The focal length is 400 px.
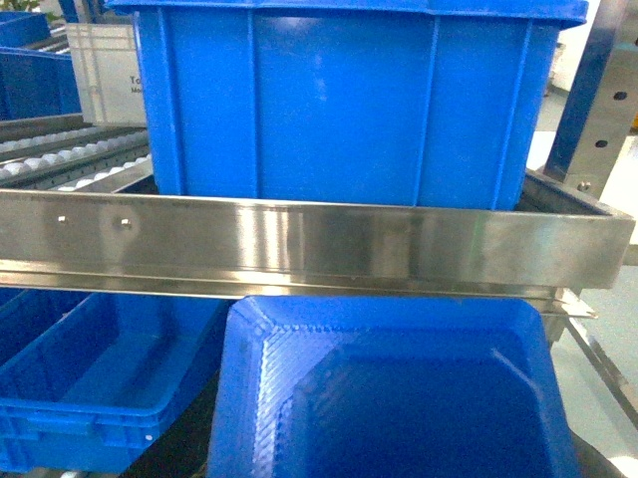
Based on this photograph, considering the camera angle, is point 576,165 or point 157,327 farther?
point 157,327

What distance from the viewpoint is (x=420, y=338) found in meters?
0.08

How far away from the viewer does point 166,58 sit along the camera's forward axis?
30.0cm

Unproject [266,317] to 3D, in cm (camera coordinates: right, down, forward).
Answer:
(-1.2, 1.4, 8.1)

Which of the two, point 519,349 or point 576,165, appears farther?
point 576,165

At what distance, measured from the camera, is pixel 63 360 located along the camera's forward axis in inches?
32.82

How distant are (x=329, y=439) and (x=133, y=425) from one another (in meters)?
0.69

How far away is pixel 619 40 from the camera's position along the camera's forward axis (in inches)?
14.81

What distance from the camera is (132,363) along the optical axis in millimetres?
944

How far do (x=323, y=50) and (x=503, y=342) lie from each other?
10.99 inches

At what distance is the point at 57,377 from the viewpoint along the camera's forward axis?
0.82 metres

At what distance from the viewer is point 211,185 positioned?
34.8 cm

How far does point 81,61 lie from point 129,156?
308mm

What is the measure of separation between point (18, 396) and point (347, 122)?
79.1cm

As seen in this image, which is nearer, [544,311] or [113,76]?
[544,311]

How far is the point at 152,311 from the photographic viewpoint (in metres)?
1.01

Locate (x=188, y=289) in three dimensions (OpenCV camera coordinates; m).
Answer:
(-0.125, 0.036, 0.362)
